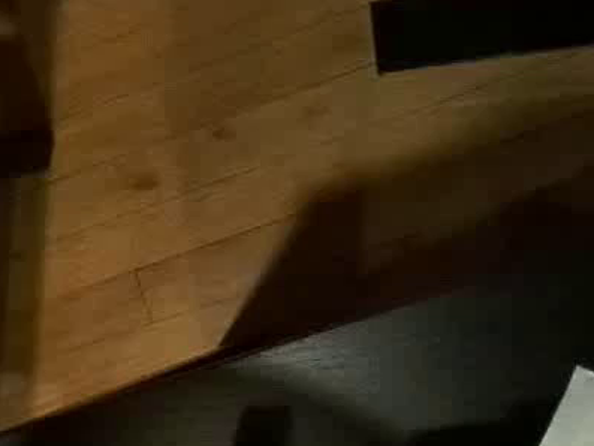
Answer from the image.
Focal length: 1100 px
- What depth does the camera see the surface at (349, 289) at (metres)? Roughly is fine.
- 1.24 metres.
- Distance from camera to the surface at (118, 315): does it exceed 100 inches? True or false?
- False.
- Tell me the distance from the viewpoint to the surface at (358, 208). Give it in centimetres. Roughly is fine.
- 123 centimetres.
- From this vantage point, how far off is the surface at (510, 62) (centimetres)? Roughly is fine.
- 119 centimetres.
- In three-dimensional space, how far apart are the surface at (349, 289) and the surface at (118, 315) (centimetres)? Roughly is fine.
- 27 centimetres.
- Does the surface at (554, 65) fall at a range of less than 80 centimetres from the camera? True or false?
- False.
